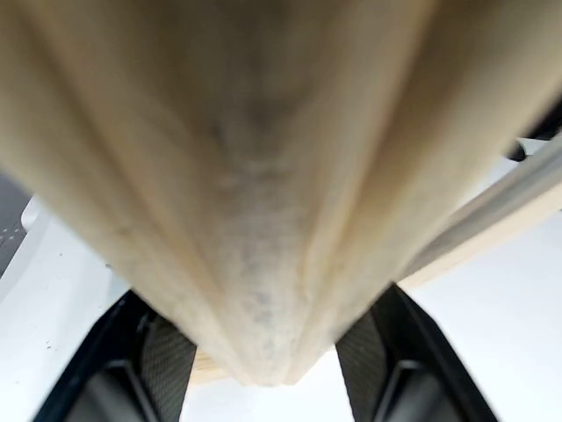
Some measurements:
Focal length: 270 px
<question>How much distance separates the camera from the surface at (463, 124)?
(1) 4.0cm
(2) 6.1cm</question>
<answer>2</answer>
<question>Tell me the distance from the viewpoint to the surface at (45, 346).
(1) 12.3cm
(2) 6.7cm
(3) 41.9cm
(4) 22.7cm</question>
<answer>4</answer>
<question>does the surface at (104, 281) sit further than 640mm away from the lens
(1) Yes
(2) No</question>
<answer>2</answer>
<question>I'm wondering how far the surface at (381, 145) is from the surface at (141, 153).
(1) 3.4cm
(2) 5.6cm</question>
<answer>2</answer>
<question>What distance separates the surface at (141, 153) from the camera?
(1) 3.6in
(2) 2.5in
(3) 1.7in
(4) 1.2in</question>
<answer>2</answer>
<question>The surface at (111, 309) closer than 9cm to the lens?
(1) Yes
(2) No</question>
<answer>1</answer>
